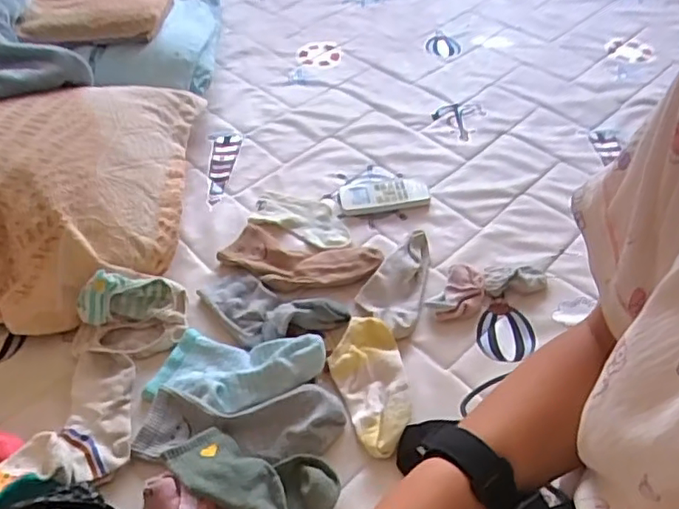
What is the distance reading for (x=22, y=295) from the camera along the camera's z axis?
2.231ft

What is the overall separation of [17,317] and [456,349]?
1.672 ft

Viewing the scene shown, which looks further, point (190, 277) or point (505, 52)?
point (505, 52)

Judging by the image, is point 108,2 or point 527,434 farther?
point 108,2

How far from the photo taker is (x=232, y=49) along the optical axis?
118.8 cm

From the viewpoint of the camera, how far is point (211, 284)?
756 mm

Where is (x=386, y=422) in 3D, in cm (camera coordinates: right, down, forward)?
(4.9, 17.6, 62.0)

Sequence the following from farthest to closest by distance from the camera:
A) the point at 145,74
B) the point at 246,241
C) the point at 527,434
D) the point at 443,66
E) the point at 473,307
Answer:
the point at 443,66
the point at 145,74
the point at 246,241
the point at 473,307
the point at 527,434

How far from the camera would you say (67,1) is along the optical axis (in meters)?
1.01

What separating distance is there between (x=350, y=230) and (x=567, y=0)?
897mm

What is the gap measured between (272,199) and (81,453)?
1.374 ft

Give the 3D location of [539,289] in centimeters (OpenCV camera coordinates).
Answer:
(25.2, 4.4, 74.3)

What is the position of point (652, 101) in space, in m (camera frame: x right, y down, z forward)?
(0.550, -0.269, 1.033)

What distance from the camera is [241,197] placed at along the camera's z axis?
0.89 meters

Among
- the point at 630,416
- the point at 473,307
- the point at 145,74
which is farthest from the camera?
the point at 145,74

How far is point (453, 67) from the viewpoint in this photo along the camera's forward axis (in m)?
1.13

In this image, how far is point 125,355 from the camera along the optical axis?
67.5 centimetres

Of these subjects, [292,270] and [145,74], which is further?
[145,74]

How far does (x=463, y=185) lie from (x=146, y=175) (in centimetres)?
45.7

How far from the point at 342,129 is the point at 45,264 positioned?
51.5cm

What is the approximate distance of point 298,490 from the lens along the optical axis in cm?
58.6

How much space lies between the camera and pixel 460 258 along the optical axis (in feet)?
2.58

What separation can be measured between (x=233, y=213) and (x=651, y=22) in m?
0.98
